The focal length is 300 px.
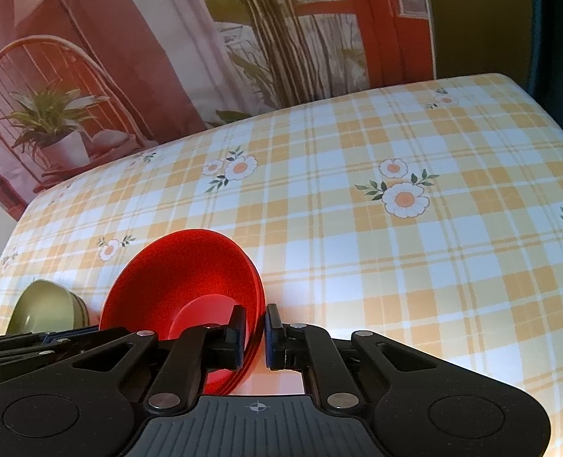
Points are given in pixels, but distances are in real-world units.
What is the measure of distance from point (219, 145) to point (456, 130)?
0.921 ft

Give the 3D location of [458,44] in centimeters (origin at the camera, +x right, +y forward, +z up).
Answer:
(26.5, 32.9, 27.0)

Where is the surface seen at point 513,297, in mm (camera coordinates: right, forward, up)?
(161, 160, -44)

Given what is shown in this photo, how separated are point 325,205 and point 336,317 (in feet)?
0.330

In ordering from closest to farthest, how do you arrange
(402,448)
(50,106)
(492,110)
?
(402,448) → (492,110) → (50,106)

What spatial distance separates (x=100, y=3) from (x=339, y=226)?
452mm

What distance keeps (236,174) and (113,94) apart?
31.9 centimetres

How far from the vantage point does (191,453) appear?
1.55 inches

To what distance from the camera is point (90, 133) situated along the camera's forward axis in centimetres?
49.8

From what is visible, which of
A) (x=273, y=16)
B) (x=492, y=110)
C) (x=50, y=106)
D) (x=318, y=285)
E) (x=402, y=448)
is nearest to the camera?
(x=402, y=448)

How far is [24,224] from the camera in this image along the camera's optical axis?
0.455 m

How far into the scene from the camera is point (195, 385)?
0.062 m

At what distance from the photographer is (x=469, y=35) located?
31.4cm

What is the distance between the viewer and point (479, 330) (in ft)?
0.515

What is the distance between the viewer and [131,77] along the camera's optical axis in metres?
0.413

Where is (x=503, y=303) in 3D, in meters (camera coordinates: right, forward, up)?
(0.151, 0.161, -0.048)

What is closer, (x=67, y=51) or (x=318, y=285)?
(x=318, y=285)

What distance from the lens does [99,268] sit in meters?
0.298

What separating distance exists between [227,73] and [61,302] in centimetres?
38.3

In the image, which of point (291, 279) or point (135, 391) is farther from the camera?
point (291, 279)

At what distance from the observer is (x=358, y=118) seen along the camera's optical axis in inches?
12.74

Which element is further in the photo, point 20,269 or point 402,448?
point 20,269

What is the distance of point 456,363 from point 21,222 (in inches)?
28.98
